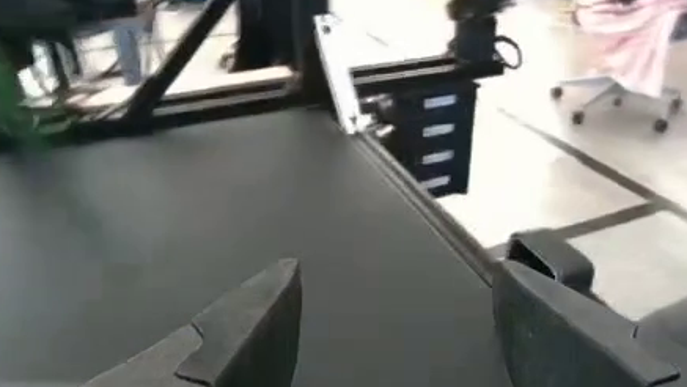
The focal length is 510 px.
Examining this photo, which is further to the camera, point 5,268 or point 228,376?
point 5,268

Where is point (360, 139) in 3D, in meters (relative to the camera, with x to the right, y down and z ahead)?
(0.020, -0.062, 0.582)

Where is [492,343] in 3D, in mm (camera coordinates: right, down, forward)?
(93, 93, 313)

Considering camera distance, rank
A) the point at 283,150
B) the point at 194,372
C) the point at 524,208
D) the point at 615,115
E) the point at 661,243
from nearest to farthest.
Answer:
the point at 194,372 → the point at 283,150 → the point at 661,243 → the point at 524,208 → the point at 615,115

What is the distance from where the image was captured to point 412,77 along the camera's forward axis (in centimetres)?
68.3

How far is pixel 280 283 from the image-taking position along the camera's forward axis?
9.0 centimetres

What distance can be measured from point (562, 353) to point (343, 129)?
536 millimetres

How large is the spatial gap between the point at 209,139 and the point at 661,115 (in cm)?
262.8

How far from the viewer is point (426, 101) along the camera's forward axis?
70.2 centimetres

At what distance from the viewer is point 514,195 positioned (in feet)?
6.42

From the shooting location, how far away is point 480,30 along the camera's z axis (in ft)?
2.26

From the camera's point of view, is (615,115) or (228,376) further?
(615,115)

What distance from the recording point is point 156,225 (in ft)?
1.45

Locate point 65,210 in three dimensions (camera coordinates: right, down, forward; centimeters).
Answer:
(-25.3, 1.5, 46.8)

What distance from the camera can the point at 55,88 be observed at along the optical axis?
2.065ft

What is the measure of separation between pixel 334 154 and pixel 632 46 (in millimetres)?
2213

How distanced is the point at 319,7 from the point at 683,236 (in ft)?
5.41

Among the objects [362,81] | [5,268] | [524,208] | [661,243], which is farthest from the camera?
[524,208]

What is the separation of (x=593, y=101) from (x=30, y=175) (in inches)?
102.42

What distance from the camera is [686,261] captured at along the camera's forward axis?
1588 mm

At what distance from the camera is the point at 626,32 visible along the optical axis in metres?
2.23

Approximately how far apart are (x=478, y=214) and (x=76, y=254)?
161.4 cm

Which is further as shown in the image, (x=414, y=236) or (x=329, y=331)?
(x=414, y=236)
